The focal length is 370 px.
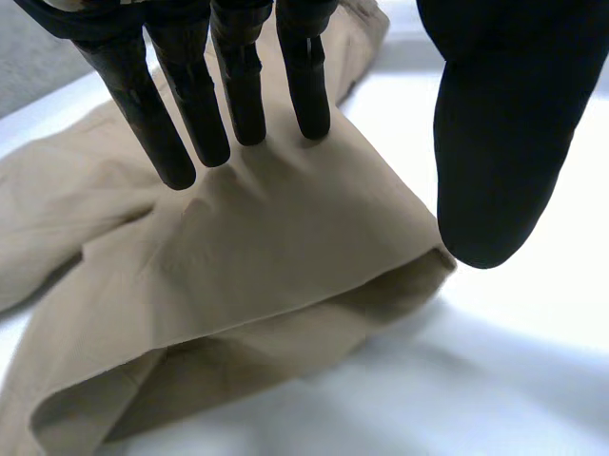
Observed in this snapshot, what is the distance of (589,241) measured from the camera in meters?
0.21

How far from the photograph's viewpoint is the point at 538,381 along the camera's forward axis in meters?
0.17

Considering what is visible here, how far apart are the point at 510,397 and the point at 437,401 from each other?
3.2cm

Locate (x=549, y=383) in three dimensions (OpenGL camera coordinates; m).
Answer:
(0.110, -0.069, -0.166)

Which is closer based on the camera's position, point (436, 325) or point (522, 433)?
point (522, 433)

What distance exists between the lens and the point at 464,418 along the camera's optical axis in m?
0.16

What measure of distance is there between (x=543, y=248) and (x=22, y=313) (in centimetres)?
33.3

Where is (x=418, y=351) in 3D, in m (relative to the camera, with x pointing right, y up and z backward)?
(0.057, -0.061, -0.187)

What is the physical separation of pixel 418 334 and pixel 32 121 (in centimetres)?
66.3

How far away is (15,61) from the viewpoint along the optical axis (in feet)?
2.13

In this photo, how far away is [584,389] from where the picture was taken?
162 mm

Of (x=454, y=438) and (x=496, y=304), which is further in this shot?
(x=496, y=304)

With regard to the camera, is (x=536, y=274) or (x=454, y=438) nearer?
(x=454, y=438)

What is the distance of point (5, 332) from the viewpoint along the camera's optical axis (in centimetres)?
24.1

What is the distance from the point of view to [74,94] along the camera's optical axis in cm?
63.4

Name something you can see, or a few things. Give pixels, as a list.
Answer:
- cloth (266, 257)

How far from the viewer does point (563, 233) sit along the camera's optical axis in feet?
0.70
